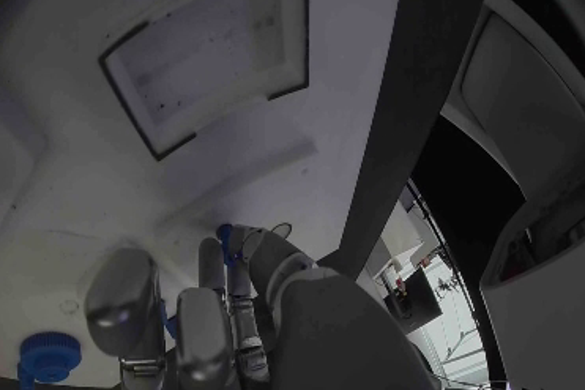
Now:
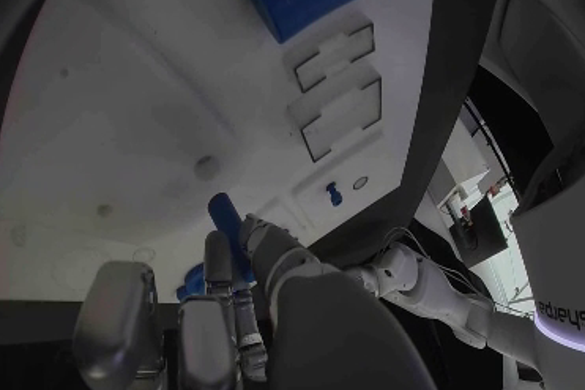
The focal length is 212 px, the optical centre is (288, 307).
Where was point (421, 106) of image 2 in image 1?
[380, 120]
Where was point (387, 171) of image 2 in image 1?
[322, 221]
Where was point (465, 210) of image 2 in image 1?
[400, 281]
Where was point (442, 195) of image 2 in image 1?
[378, 267]
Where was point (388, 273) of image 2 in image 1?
hidden
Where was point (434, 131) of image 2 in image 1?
[389, 172]
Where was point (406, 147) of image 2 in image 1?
[351, 186]
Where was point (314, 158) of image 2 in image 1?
[162, 147]
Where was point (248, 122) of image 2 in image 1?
[35, 65]
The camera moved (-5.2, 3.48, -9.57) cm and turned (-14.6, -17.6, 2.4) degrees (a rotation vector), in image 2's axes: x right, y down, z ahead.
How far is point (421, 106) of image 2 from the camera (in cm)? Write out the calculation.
Match in image 1: (380, 120)
Lens distortion: too large to triangulate
Depth ≈ 16.4 cm
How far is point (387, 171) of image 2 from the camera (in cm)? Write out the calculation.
Match in image 1: (322, 221)
Lens distortion: too large to triangulate
Depth ≈ 25.6 cm
